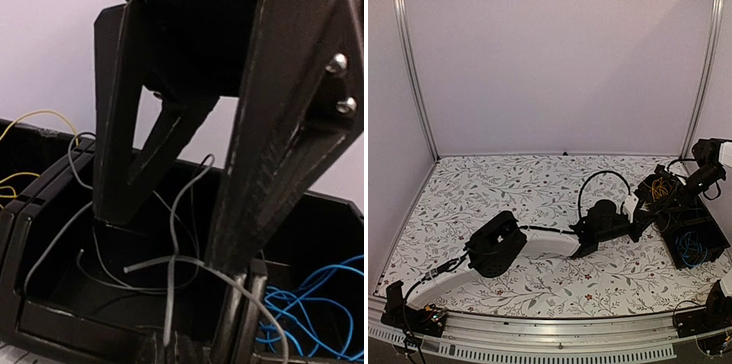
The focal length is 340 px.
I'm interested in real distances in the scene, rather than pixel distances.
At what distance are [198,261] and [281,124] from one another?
21.2cm

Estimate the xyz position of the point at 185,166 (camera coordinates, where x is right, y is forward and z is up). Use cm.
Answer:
(0.3, 27.9, 1.3)

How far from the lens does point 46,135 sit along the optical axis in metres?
0.28

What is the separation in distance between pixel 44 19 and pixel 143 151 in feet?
1.19

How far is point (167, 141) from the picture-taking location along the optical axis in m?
0.14

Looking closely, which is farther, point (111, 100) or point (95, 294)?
point (95, 294)

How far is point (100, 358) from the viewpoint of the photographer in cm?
14.5

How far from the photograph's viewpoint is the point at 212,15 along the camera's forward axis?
0.10 metres

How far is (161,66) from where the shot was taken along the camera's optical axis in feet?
0.41

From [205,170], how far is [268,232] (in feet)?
0.61

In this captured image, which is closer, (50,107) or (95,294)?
(95,294)

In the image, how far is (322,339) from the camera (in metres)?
0.22

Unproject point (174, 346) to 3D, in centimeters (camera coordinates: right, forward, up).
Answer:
(-0.2, 8.3, -4.4)

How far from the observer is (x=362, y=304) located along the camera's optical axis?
21.1 centimetres

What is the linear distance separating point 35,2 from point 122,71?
0.38m

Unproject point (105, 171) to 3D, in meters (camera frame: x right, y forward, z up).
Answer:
(-0.026, 0.113, 0.004)

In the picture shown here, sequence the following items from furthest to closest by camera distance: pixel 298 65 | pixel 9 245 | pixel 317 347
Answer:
1. pixel 317 347
2. pixel 9 245
3. pixel 298 65

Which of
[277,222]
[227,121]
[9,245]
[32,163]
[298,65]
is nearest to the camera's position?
[298,65]

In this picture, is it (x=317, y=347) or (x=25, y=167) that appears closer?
(x=317, y=347)

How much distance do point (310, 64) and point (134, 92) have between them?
2.58 inches

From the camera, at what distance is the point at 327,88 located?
0.300ft

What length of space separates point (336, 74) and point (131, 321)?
18.9 cm

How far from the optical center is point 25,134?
0.28 metres
